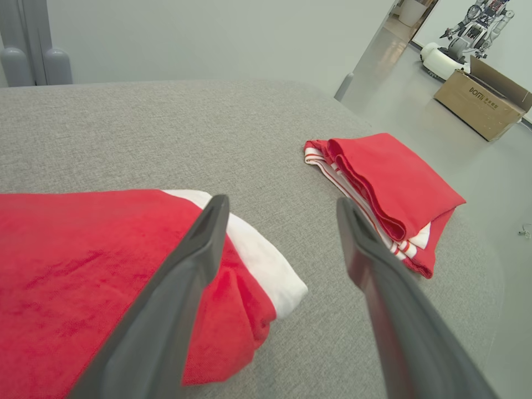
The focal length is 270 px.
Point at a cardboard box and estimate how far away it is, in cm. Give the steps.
Position in the image: (480, 95)
Edges: (454, 72), (516, 122)
Apparent size = √((516 − 454)² + (122 − 72)²) = 80 px
True size ≈ 56.6 cm
Distance from the camera = focal length × true size / apparent size = 270 × 56.6 / 80 = 191.0 cm
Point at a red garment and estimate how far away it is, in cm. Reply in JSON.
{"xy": [41, 261], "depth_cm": 10.5}
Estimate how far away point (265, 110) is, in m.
0.375
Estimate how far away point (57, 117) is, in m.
0.233
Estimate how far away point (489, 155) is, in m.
1.854
